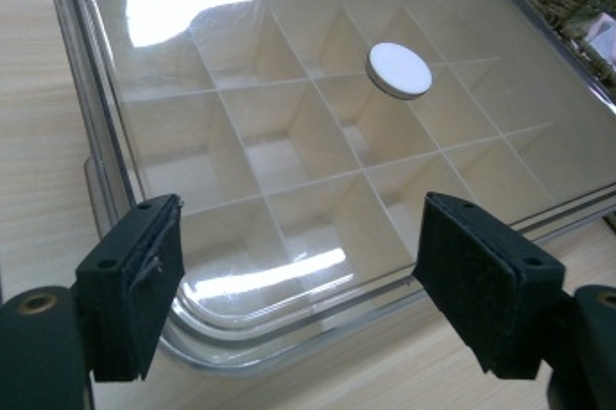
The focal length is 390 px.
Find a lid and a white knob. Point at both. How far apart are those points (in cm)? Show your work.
Lid: at (258, 330), depth ≈ 12.0 cm
White knob: at (398, 68), depth ≈ 19.4 cm
Difference across the image ≈ 12.6 cm
Depth difference = 19.4 - 12.0 = 7.4 cm
Total distance = √(difference across the image² + depth difference²) = √(12.6² + 7.4²) = 14.6 cm
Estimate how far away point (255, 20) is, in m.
0.247
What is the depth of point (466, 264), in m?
0.079
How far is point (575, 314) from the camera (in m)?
0.063
